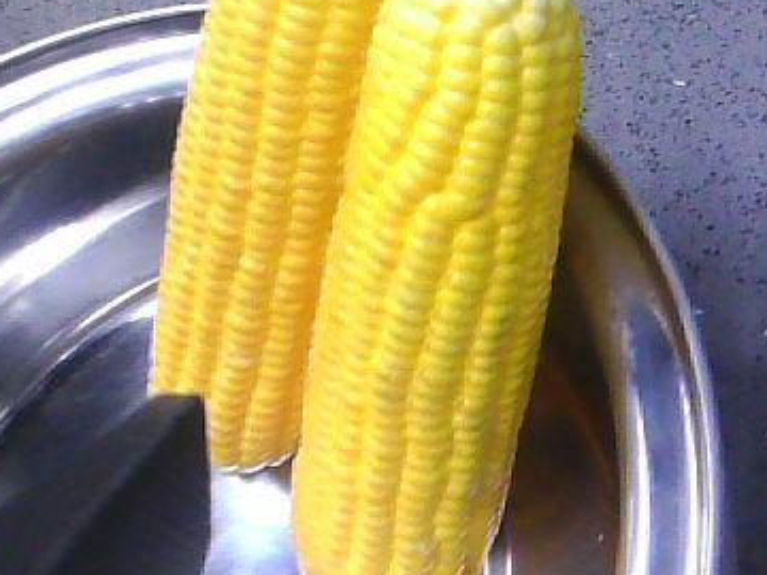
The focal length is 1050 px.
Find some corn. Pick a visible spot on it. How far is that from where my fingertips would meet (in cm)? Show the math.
Where the fingertips would meet: pixel (521, 468), depth ≈ 12.0 cm
Corn: pixel (439, 265), depth ≈ 19.6 cm
Forward = object depth - fingertip depth = 19.6 - 12.0 = 7.6 cm
Right of the fingertips ≈ -1.5 cm
Down from the fingertips ≈ -1.9 cm
Total distance = sqrt(forward^2 + right^2 + down^2) = sqrt(7.6^2 + (-1.5)^2 + (-1.9)^2) = 8.0 cm
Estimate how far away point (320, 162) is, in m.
0.21
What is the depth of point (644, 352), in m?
0.21
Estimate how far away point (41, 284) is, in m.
0.29
